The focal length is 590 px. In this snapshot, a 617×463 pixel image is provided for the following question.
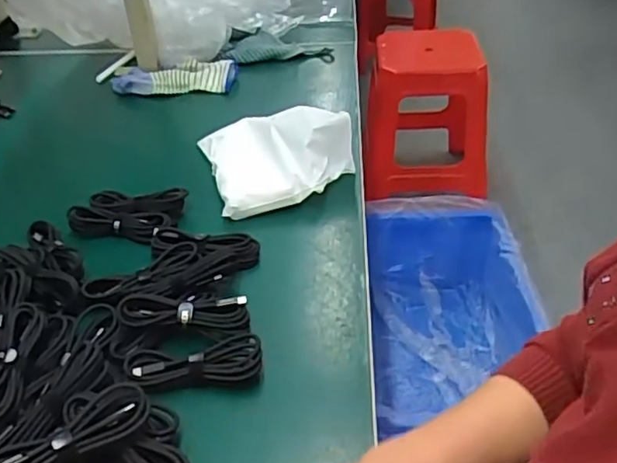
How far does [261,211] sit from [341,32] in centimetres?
61.5

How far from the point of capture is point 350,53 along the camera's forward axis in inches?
41.43

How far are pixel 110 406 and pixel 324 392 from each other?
8.80 inches

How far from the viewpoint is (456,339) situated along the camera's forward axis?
4.904 ft

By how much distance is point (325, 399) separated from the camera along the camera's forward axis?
1.868ft

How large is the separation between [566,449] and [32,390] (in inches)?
15.68

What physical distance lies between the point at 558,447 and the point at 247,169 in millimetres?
481

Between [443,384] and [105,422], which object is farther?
[443,384]

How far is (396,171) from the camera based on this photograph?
1.88 m

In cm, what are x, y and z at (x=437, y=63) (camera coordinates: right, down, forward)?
(38.4, -50.1, 177.4)

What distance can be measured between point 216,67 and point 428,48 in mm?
1077

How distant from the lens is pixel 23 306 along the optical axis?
1.651 ft

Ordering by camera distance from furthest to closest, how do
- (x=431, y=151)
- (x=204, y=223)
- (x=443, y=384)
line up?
(x=431, y=151) → (x=443, y=384) → (x=204, y=223)

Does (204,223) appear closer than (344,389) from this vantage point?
No

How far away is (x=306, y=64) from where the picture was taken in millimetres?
1024

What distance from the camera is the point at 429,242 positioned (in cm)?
158.1

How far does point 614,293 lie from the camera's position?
26.1cm

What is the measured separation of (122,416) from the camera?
16.01 inches

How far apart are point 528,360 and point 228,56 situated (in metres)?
0.76

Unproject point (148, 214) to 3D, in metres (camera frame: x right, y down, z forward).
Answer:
(-0.175, -0.018, 0.651)

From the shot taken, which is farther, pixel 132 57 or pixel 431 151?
pixel 431 151

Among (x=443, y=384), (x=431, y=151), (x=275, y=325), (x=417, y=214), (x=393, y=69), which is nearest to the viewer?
(x=275, y=325)

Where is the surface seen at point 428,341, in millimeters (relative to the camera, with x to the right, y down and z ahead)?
(296, 272, 1471)
